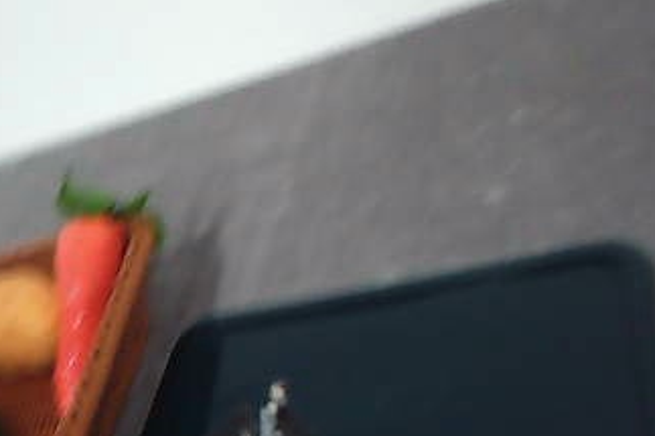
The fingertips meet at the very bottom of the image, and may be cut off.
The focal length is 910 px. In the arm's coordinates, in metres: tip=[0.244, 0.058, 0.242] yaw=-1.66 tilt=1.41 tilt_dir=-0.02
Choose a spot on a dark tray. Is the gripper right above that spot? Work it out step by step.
Dark tray: pixel (471, 388)
Going straight down, the gripper lands: below the image
Gap right in the image ~ 0.024 m
Gap up in the image ~ 0.224 m
Image right, in the arm's axes = (cos(yaw), sin(yaw)) = (cos(-1.66), sin(-1.66)) = (-0.089, -0.996)
Image up, in the arm's axes = (-sin(yaw), cos(yaw)) = (0.996, -0.089)
Move = gap right * image right + gap up * image up = 0.024 * (-0.089, -0.996) + 0.224 * (0.996, -0.089) = (0.221, -0.044) m
Goal = tip + move = (0.244, 0.058) + (0.221, -0.044) = (0.465, 0.014) m
Length of the move = sqrt(0.221**2 + (-0.044)**2) = 0.225 m
Lined up (within 0.02 m)? 0.225 >= 0.02, so no
